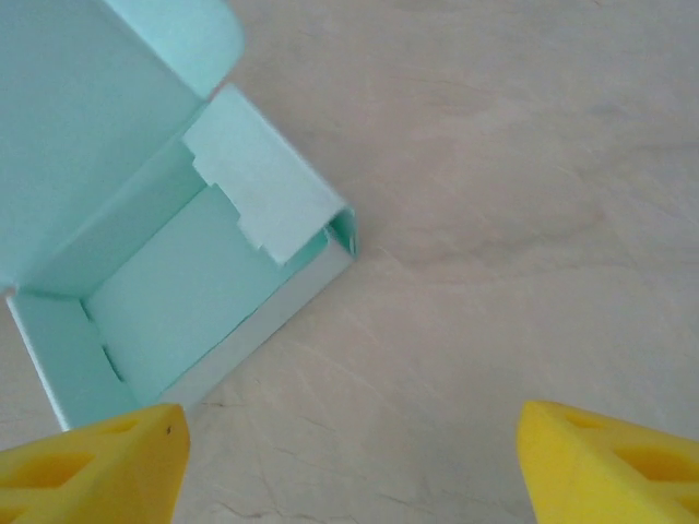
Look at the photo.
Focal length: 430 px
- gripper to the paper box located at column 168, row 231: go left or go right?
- left
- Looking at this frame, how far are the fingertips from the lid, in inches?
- 7.0 in
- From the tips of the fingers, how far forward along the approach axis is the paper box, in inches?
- 6.5 in
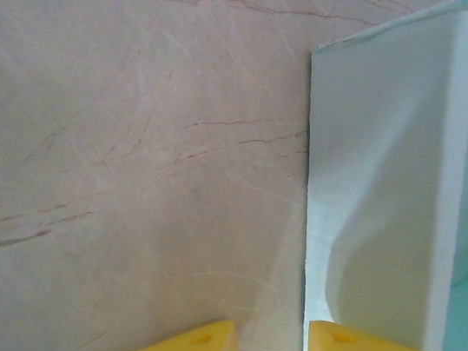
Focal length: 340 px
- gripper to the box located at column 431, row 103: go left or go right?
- right
